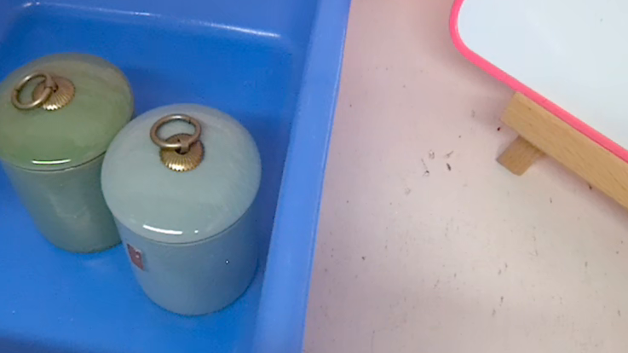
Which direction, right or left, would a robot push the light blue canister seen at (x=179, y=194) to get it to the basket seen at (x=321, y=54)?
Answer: right
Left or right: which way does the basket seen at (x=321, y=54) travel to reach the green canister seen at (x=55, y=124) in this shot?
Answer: left
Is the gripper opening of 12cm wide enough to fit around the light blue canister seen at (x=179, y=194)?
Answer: yes
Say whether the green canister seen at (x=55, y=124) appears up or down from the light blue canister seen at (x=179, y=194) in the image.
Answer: up
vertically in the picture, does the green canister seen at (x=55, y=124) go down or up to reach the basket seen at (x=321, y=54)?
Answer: up
